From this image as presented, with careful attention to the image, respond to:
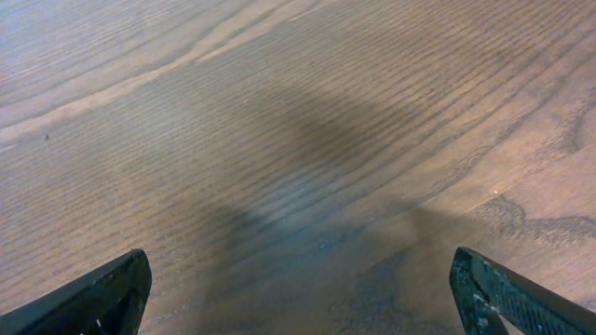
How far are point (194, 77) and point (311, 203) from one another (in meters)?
0.13

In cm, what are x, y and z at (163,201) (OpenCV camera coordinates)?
(-7.5, 2.0, 17.1)

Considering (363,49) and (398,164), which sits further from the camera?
(363,49)

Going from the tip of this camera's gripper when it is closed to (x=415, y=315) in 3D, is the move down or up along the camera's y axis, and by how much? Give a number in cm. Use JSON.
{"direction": "down", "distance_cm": 2.8}

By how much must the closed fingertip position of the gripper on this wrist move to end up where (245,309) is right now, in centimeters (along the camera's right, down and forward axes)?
(-2.2, 3.0, 4.2)

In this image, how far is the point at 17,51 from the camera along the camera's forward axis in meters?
0.27

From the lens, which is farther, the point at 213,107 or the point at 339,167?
the point at 213,107

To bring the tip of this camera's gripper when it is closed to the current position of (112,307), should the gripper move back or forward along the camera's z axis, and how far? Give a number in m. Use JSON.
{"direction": "back", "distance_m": 0.017}

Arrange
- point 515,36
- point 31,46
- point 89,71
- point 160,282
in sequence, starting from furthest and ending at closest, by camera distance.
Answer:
point 31,46
point 89,71
point 515,36
point 160,282

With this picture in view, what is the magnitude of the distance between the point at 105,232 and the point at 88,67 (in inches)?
6.02

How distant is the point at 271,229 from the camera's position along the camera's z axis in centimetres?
15.3

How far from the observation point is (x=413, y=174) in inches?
6.13

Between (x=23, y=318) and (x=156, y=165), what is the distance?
13.4 centimetres

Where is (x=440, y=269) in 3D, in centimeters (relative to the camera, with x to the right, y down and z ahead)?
(6.4, 4.6, 13.2)

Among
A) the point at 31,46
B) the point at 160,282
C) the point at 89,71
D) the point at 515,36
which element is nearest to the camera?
the point at 160,282

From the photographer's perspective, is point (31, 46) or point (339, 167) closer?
point (339, 167)

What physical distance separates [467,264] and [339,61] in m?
0.15

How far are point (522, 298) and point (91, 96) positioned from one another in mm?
270

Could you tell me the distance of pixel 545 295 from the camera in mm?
65

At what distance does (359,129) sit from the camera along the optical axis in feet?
0.57

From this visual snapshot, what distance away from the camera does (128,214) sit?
0.17m

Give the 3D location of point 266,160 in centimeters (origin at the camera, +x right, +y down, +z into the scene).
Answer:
(-1.6, -0.3, 17.3)

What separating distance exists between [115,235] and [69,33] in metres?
0.22

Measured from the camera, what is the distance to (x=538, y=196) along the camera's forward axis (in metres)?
0.14

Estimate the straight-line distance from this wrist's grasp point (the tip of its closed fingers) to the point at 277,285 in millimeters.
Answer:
50

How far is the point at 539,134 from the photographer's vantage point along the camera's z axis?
0.15 metres

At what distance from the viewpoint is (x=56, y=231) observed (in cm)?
17.2
